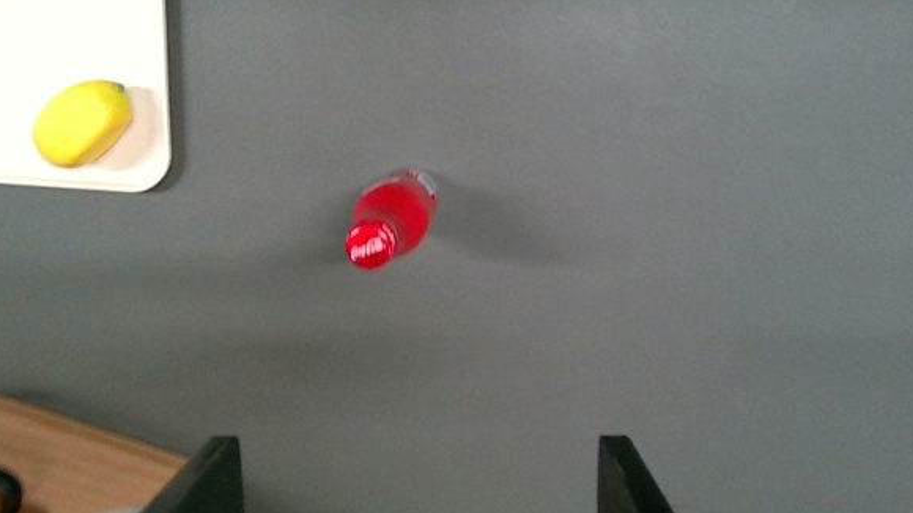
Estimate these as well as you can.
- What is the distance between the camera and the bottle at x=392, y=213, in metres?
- Depth: 0.368 metres.
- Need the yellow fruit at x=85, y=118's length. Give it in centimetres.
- Around 8.1 centimetres, longest side.
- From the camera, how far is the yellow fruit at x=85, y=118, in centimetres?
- Depth: 46.6 centimetres.
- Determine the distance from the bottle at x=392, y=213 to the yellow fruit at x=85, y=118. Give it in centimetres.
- approx 27.8 centimetres
